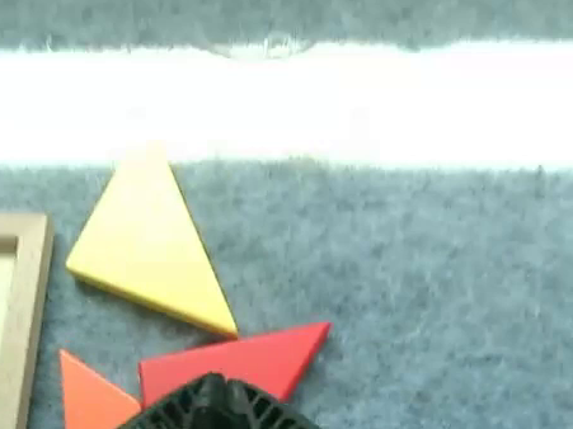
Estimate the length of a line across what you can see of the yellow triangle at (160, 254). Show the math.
Physical size ≈ 4.1 cm
Edge pixels: (92, 284), (200, 238)
Size in the image = √((200 − 92)² + (284 − 238)²) = 117 px
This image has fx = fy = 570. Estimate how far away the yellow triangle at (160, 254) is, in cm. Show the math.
Distance from the camera = focal length × physical size ÷ size in the image = 570 × 4.1 ÷ 117 = 20.0 cm
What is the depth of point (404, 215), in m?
0.221
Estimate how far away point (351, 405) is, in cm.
19.4
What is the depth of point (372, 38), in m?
0.253
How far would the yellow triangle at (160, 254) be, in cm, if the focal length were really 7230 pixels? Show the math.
Distance from the camera = focal length × physical size ÷ size in the image = 7230 × 4.1 ÷ 117 = 253.4 cm
